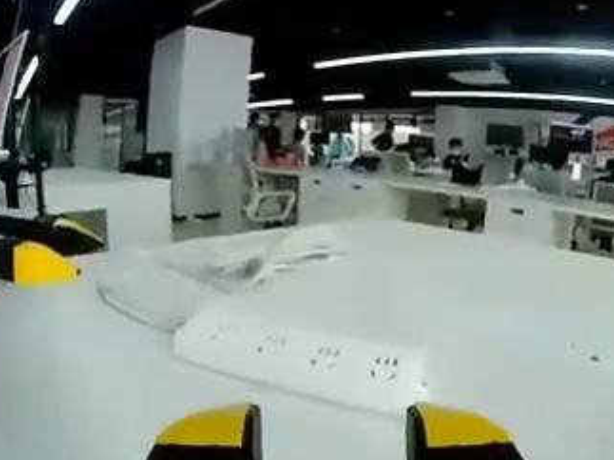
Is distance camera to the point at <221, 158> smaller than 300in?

yep

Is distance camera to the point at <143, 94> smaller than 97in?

nope

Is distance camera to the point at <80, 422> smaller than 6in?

nope

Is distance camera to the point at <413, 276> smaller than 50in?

yep

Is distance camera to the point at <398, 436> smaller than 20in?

yep

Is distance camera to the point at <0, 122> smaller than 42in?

yep

